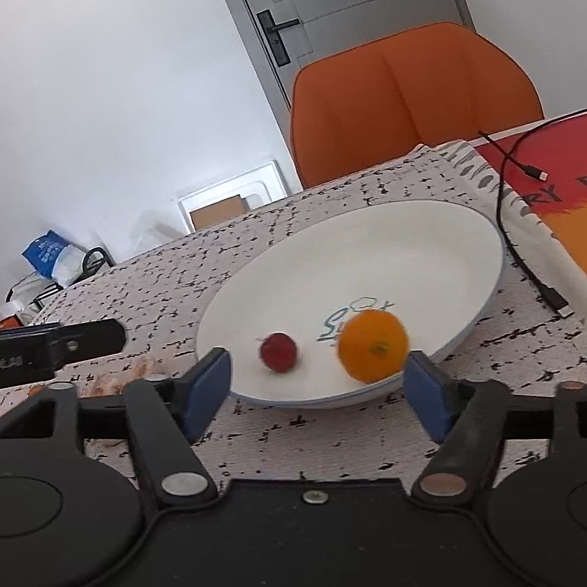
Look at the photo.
[request] From the middle of the image, which direction, right or left, should a sideways sweep go so that it meets the white plate near [422, 260] on its way to the border?
[reply] right
[request] To make the red fruit near [278, 351] bump the orange near [373, 348] by a sideways shove, should the shove go leftward or rightward, as the camera sees it?
[reply] rightward
[request] Seen from the camera, does reaching the red fruit near [278, 351] from its right put the hand between the orange near [373, 348] and the red fruit near [278, 351]?
[reply] yes
